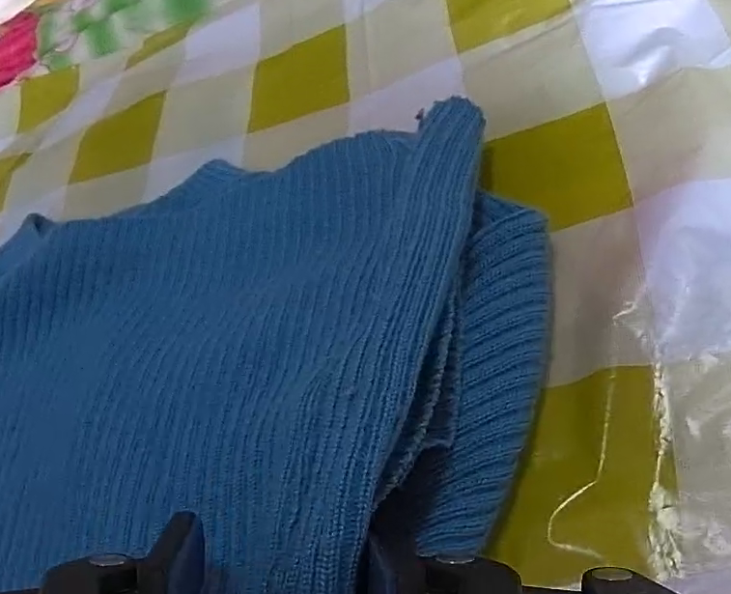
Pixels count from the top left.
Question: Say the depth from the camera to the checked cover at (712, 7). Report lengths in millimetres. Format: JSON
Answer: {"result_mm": 246}

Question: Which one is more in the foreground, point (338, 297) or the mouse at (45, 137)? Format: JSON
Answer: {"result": null}

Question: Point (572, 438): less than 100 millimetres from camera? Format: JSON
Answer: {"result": false}

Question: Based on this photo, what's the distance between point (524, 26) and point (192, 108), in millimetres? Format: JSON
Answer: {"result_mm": 181}

